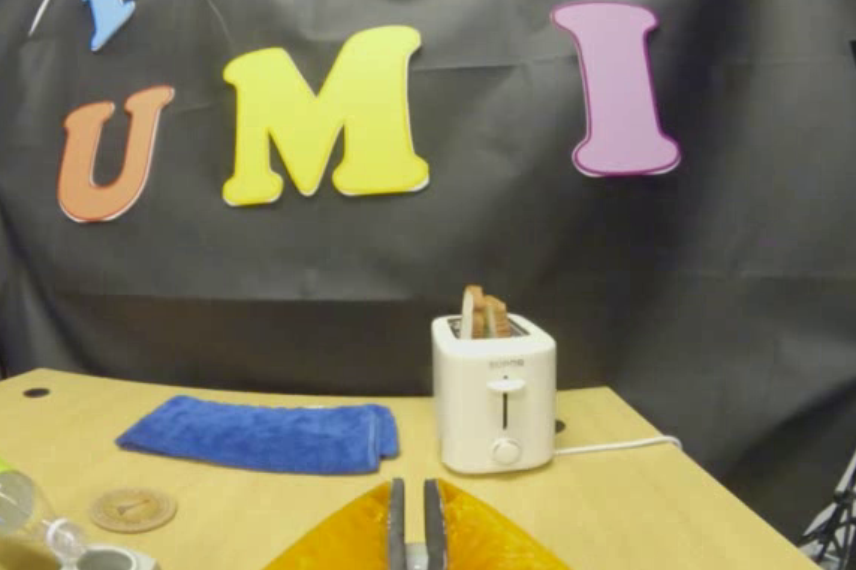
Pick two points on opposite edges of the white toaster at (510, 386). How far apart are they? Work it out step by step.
Real size ≈ 12.6 cm
Edge pixels: (433, 391), (555, 384)
Size in the image = √((555 − 433)² + (391 − 384)²) = 122 px
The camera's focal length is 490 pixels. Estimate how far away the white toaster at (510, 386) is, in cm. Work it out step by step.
Depth = focal length × real size / size in the image = 490 × 12.6 / 122 = 50.6 cm
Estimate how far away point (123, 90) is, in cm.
82.8
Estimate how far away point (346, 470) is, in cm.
52.2
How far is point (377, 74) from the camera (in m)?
0.695
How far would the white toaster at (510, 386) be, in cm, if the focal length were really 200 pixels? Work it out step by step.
Depth = focal length × real size / size in the image = 200 × 12.6 / 122 = 20.7 cm
